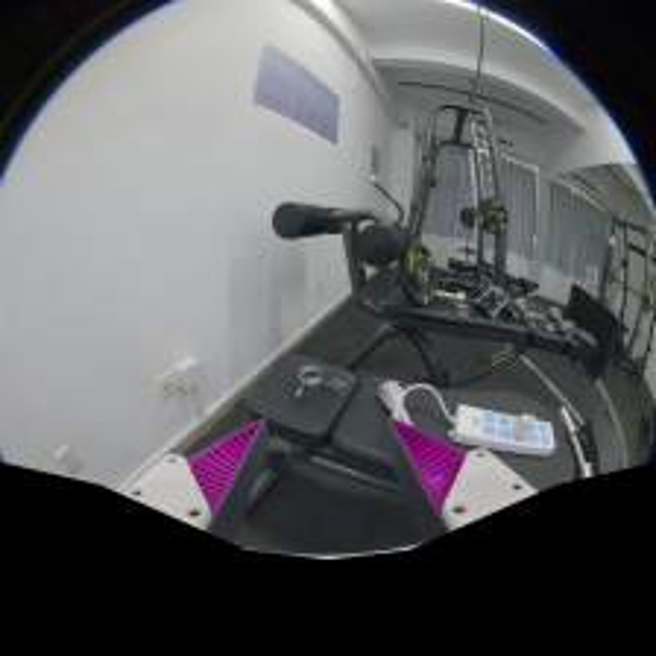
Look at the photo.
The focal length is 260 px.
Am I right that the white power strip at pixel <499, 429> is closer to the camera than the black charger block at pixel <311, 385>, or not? yes
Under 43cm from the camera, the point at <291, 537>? no
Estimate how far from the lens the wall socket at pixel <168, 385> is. 80.1cm
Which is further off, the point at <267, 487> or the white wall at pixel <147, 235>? the point at <267, 487>
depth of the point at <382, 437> 50.0cm
